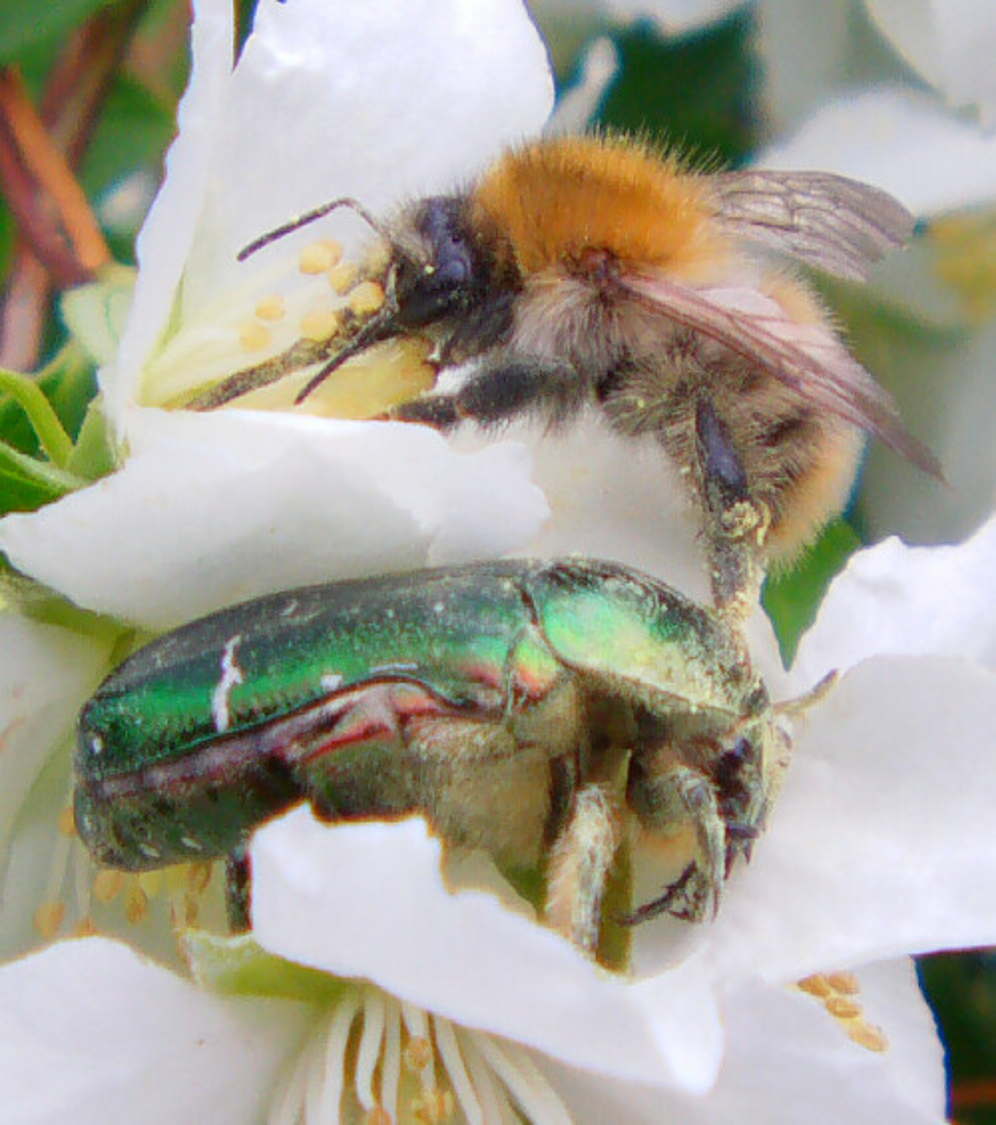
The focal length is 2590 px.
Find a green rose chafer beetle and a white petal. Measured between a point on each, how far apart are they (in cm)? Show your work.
Green rose chafer beetle: at (447, 725), depth ≈ 5.9 cm
White petal: at (469, 952), depth ≈ 5.5 cm
Offset across the image ≈ 0.5 cm
Depth offset = 5.9 - 5.5 = 0.4 cm
Total distance = √(offset across the image² + depth offset²) = √(0.5² + 0.4²) = 0.6 cm
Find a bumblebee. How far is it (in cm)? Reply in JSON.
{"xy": [642, 323], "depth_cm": 7.5}
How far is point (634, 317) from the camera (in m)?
0.074
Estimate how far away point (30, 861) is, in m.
0.071
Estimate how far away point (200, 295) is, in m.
0.073
